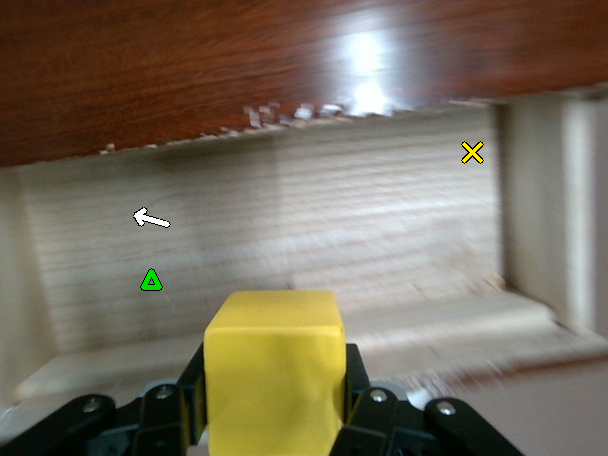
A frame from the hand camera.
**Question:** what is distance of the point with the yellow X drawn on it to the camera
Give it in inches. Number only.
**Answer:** 9.2

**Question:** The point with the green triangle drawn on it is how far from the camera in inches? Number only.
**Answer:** 9.0

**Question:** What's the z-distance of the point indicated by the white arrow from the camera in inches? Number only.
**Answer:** 8.8

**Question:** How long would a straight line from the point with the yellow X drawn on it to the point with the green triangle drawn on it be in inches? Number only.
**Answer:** 8.6

